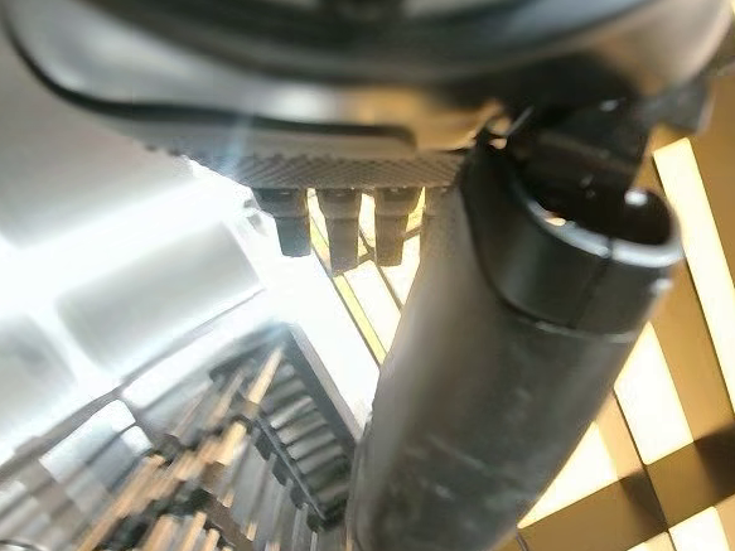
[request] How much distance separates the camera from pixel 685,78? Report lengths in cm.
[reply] Approximately 4.9 centimetres.
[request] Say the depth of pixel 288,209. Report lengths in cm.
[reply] Approximately 11.8 centimetres.
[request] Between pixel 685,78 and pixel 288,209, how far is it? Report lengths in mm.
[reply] Approximately 95 millimetres.
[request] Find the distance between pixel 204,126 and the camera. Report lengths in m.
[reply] Approximately 0.068 metres.
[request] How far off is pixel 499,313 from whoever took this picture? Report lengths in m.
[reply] Approximately 0.054 metres.
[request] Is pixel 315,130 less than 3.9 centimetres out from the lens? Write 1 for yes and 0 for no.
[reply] 0
